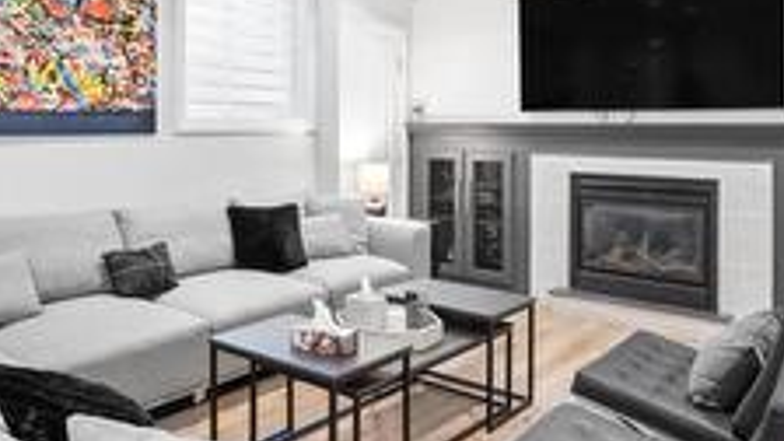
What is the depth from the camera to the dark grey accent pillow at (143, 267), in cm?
363.1
